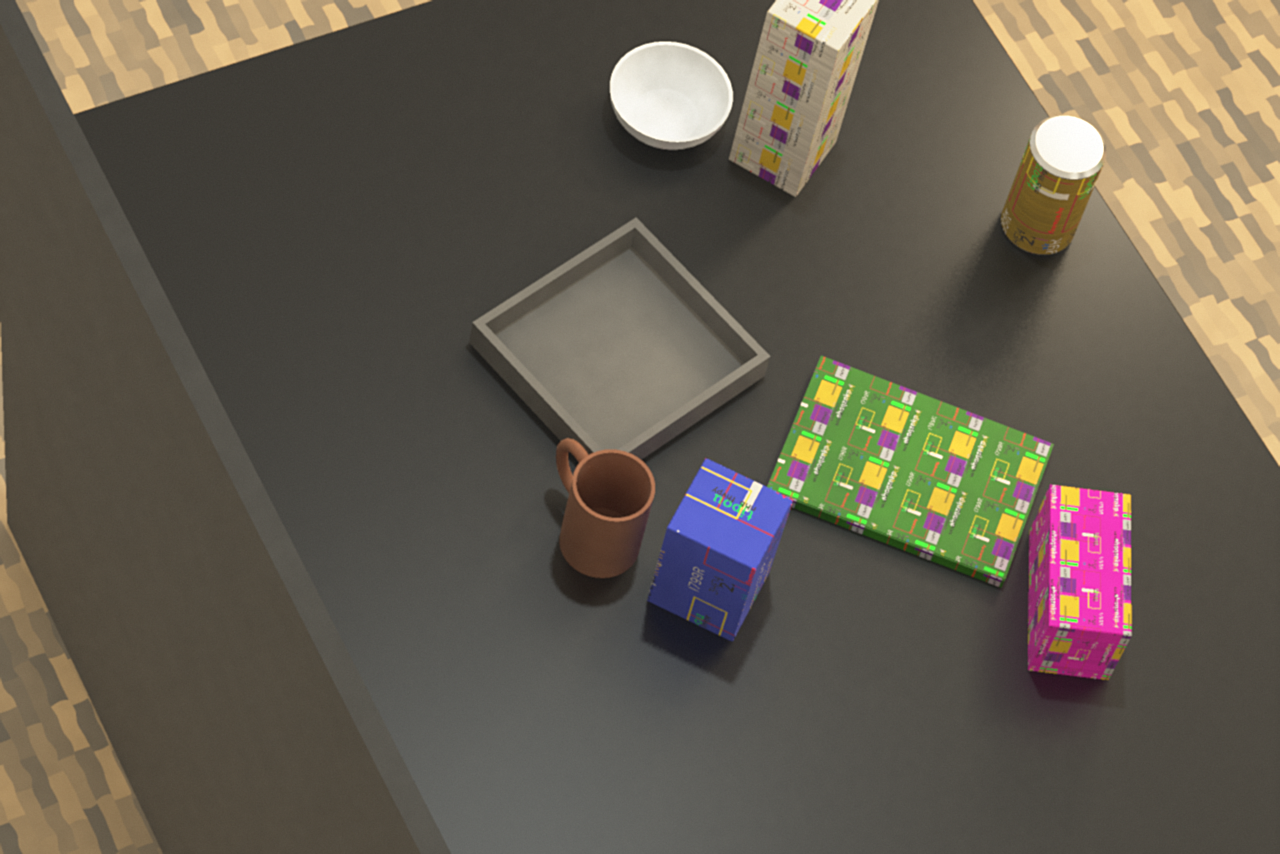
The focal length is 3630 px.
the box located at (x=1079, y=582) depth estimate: 2.89 m
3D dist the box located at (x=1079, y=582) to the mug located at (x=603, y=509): 0.39 m
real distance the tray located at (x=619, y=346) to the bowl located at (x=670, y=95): 0.27 m
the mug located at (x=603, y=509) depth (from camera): 2.95 m
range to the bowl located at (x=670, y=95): 3.18 m
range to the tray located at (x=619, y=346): 3.04 m
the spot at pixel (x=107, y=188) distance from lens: 2.85 m
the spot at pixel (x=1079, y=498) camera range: 2.93 m
